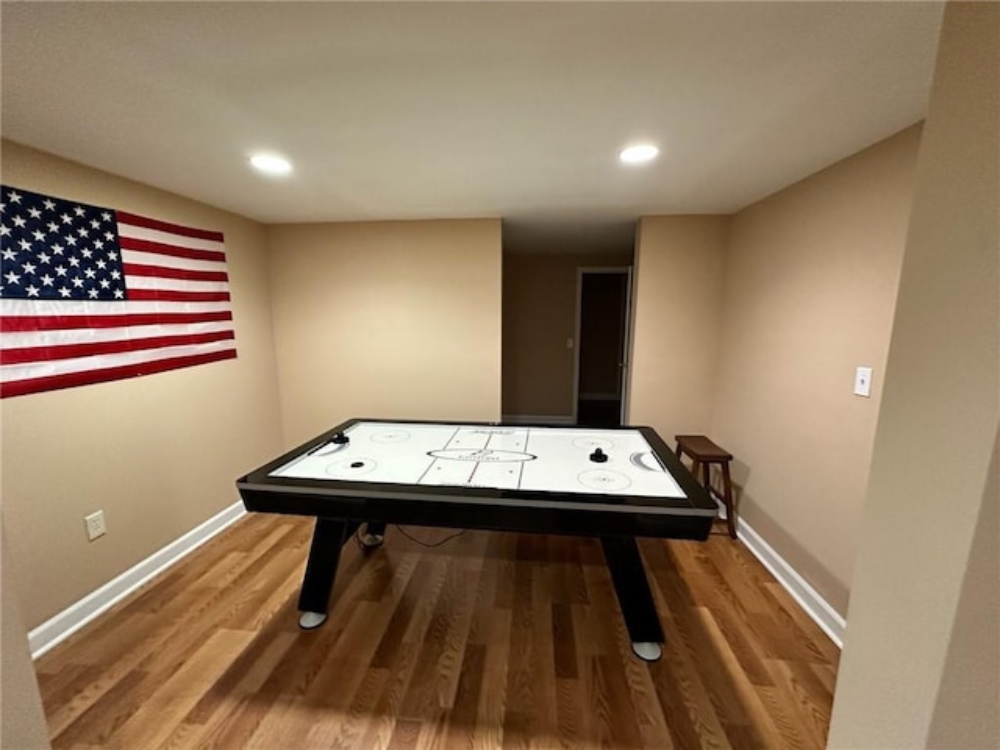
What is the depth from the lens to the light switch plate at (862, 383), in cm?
171.7
